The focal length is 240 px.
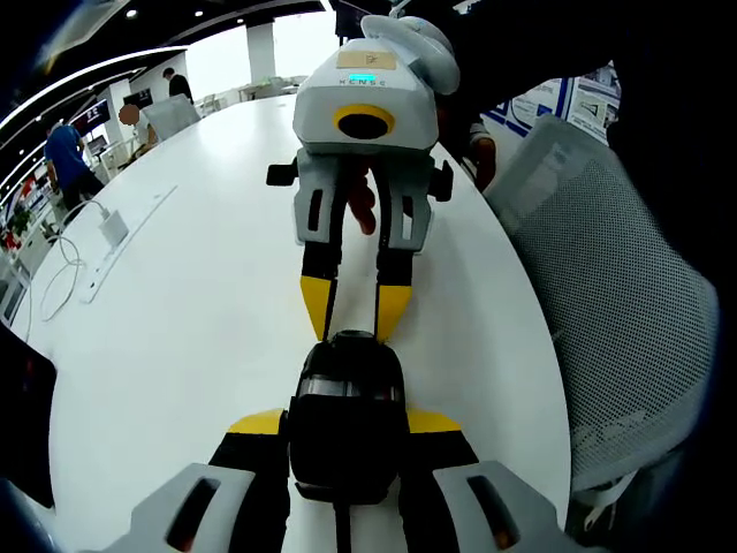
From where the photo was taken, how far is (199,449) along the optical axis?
0.124 metres

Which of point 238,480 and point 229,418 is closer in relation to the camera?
point 238,480

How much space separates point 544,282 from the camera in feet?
0.792

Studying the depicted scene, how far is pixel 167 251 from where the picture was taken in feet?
0.816

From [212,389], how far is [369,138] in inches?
7.75

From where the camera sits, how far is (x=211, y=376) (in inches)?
6.38

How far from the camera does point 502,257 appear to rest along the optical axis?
0.252 metres

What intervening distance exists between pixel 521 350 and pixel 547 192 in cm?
23.2

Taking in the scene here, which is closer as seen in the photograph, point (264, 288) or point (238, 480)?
point (238, 480)

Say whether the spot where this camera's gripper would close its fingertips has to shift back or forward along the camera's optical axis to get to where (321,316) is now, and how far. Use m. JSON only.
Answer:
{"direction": "forward", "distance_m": 0.048}

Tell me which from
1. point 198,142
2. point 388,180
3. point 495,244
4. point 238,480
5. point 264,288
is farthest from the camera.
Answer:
point 198,142

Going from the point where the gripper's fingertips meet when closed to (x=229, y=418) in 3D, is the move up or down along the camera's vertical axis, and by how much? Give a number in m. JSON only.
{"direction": "down", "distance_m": 0.033}

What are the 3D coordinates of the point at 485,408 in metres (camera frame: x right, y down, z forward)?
(0.100, 0.089, 0.152)

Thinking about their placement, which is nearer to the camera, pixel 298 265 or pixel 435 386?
pixel 435 386

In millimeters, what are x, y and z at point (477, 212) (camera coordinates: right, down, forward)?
(177, -113, 308)

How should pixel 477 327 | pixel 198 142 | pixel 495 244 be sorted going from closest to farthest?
pixel 477 327, pixel 495 244, pixel 198 142

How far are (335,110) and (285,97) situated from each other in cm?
162.6

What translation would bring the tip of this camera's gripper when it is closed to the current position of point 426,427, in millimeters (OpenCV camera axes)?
(25, -5, -33)

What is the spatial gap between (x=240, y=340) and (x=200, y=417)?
7.3 cm

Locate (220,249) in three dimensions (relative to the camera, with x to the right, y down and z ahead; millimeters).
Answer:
(-153, -48, 249)

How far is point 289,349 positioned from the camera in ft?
0.591

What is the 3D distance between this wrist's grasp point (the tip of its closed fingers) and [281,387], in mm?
73

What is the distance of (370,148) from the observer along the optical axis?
4.97 inches

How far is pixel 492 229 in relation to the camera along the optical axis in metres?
0.285

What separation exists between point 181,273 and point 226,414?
6.65 inches

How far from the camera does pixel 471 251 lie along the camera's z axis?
25.4cm

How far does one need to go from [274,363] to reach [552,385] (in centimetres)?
24.3
